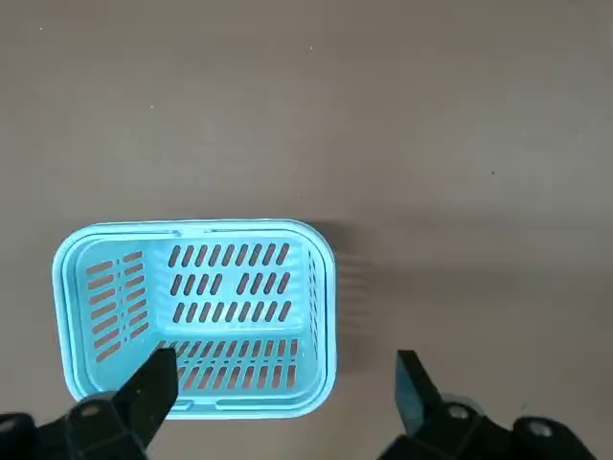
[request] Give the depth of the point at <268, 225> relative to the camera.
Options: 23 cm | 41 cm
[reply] 41 cm
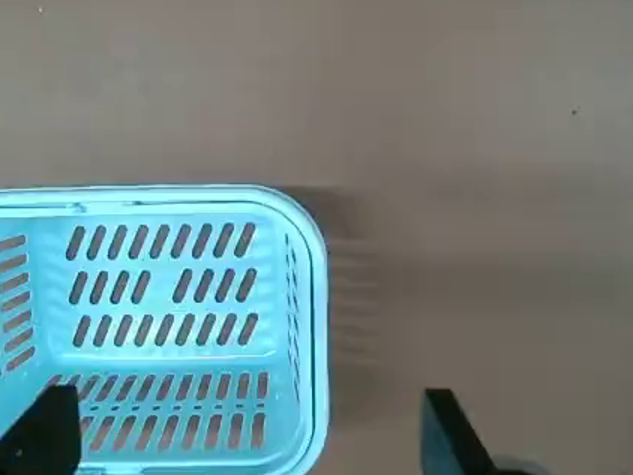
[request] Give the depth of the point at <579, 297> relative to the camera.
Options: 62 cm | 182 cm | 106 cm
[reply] 62 cm
